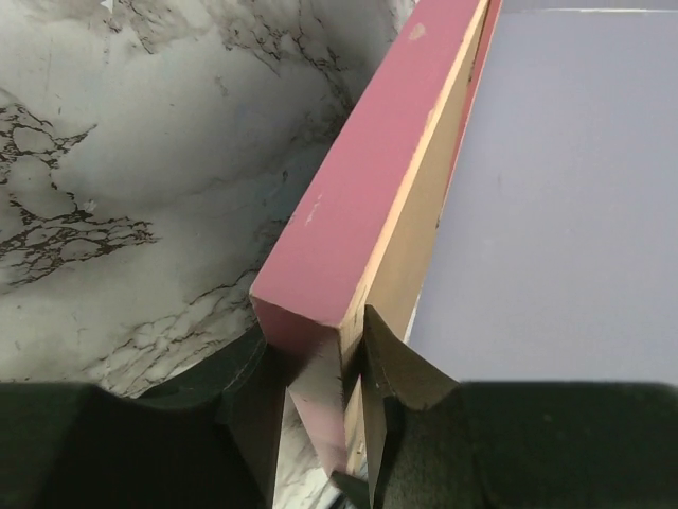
Query: how far away is the point at (35, 250) from the point at (382, 211)
Use centimeters.
Result: 13.1 centimetres
Query: Find the depth of the point at (465, 375). Use centimeters.
Result: 72.2 centimetres
Query: what depth is the point at (382, 211) at
Use centimeters.
Result: 10.6 centimetres
Query: Work out how far the point at (160, 347) is from the point at (147, 224). Use centimeters.
Result: 6.8 centimetres
